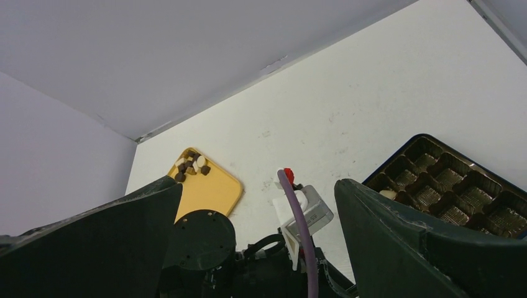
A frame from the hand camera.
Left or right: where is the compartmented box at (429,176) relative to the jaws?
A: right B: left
A

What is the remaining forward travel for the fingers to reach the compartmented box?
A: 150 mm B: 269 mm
A

